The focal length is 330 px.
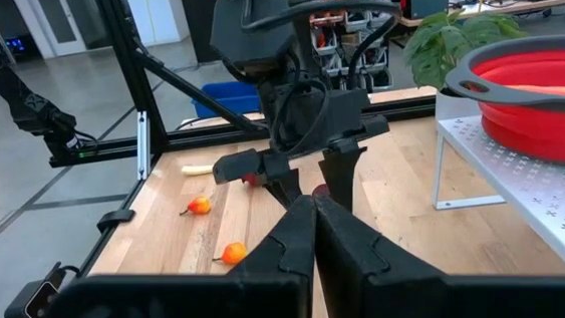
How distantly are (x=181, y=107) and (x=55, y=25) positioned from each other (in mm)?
3622

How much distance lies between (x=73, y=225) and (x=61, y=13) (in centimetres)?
463.5

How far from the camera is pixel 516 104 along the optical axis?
25.7 cm

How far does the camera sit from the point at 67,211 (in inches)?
79.96

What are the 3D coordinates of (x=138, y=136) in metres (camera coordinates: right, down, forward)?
(-0.309, -0.048, 0.688)

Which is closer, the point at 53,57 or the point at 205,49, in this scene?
the point at 205,49

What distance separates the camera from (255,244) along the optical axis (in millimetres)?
464

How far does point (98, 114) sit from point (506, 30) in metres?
3.58

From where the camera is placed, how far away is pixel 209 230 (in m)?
0.50

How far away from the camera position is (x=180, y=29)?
505.6 cm

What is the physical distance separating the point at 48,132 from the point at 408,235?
2.529 feet

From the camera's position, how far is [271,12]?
0.771ft

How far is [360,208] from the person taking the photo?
499mm

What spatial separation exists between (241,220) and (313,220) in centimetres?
44.2

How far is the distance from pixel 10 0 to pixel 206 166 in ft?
20.27

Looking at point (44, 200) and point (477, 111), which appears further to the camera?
point (44, 200)

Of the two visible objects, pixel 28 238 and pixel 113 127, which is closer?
pixel 28 238

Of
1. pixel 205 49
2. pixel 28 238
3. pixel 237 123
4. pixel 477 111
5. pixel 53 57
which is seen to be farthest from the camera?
pixel 53 57

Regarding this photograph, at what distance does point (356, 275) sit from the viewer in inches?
2.46

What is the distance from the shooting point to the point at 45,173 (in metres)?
2.53

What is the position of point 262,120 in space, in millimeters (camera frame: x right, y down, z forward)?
(-49, -92, 780)

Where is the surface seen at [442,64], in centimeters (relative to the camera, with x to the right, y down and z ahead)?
(26.8, -15.9, 54.2)

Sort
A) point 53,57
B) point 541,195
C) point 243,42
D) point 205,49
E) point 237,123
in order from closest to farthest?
point 243,42
point 541,195
point 237,123
point 205,49
point 53,57
